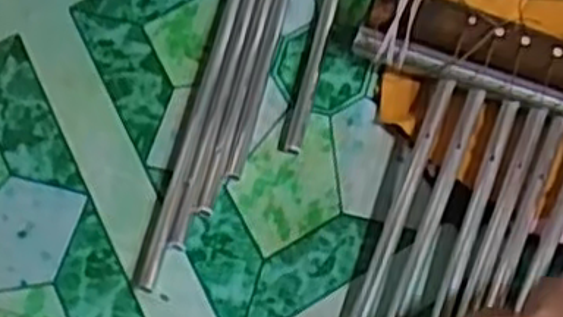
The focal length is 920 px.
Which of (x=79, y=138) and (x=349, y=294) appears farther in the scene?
(x=79, y=138)

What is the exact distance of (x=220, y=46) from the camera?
0.367m

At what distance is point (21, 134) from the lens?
358 mm

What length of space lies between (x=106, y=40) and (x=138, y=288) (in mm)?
107

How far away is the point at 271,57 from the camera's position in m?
0.367

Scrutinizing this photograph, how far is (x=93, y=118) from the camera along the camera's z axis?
36.0 centimetres

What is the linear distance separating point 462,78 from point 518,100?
22 millimetres

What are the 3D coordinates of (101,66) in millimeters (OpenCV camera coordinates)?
(-72, -37, 370)

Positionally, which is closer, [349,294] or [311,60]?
[349,294]

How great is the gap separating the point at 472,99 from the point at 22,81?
0.579 feet

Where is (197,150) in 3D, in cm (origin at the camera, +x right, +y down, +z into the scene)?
(-3.2, -0.3, 34.6)

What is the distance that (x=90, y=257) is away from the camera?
1.098 feet

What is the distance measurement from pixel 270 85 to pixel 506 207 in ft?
0.338

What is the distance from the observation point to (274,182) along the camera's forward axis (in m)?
0.344

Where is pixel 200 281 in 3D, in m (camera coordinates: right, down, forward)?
(-0.029, 0.043, 0.329)

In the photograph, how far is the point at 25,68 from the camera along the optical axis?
0.372 meters

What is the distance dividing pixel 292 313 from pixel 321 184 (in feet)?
0.166

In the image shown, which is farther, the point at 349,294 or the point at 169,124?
the point at 169,124

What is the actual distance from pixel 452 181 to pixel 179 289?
105mm

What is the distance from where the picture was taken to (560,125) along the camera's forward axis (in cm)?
33.6

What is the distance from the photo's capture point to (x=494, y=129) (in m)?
0.338
